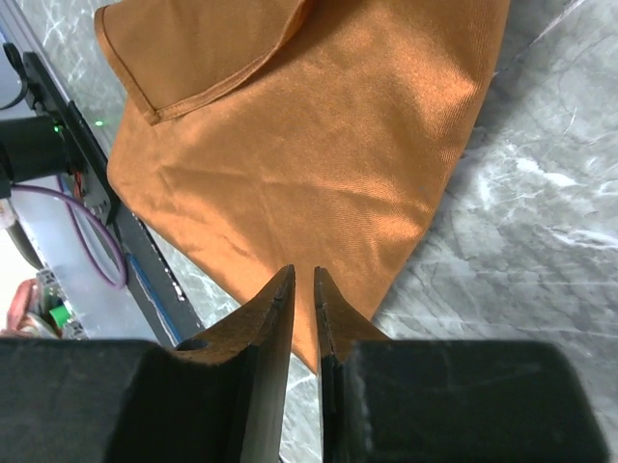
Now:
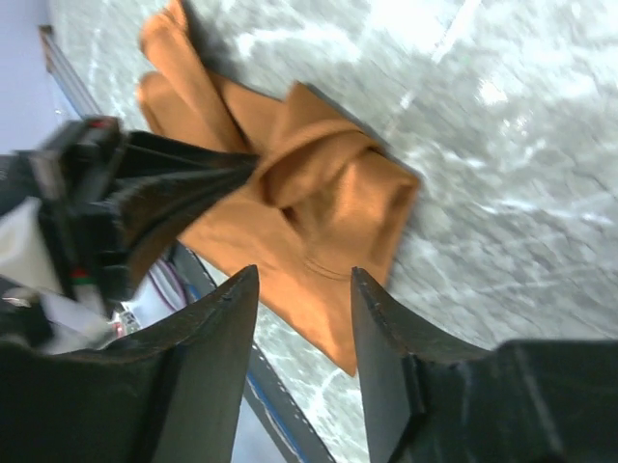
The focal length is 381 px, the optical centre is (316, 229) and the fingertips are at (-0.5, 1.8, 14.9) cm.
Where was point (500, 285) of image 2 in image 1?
[551, 327]
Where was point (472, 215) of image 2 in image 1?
[537, 241]
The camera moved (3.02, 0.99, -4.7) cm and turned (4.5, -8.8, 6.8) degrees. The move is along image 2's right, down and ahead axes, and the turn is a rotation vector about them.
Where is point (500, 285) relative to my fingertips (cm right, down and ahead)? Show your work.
Same point in image 1: (551, 327)
Lens distortion: small
Corrected for the turn = (551, 327) rotated by (-4.5, 8.8, -6.8) degrees = (662, 337)
Disparity in x = 662 − 500 = 162 px
Pixels from centre = 662 − 316 = 346 px
Depth = (focal length × move right − pixels from centre × move ahead) / disparity = (381 × 3.02 − 346 × (-4.7)) / 162 = (1150.62 − (-1626.2)) / 162 = 2776.82 / 162 = 17.1 cm
Right of the camera = (x − centre x) × depth / focal length = (500 − 316) × 17.1 / 381 = 8.3 cm
Down from the camera = (y − centre y) × depth / focal length = (285 − 229) × 17.1 / 381 = 2.5 cm
From the fingertips = (right, down, depth) − fingertips = (8.3, 2.5, 17.1) − (-0.5, 1.8, 14.9) = (8.8, 0.7, 2.2) cm
Between the fingers? no
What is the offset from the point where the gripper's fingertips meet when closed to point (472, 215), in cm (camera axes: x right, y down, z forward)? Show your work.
Same point in image 1: (537, 241)
Lens distortion: small
Corrected for the turn = (537, 241) rotated by (-4.5, 8.8, -6.8) degrees = (626, 241)
Disparity in x = 626 − 472 = 154 px
Pixels from centre = 626 − 316 = 310 px
Depth = (focal length × move right − pixels from centre × move ahead) / disparity = (381 × 3.02 − 310 × (-4.7)) / 154 = (1150.62 − (-1457)) / 154 = 2607.62 / 154 = 16.9 cm
Right of the camera = (x − centre x) × depth / focal length = (472 − 316) × 16.9 / 381 = 6.9 cm
Down from the camera = (y − centre y) × depth / focal length = (215 − 229) × 16.9 / 381 = -0.6 cm
From the fingertips = (right, down, depth) − fingertips = (6.9, -0.6, 16.9) − (-0.5, 1.8, 14.9) = (7.4, -2.4, 2.0) cm
Between the fingers? no
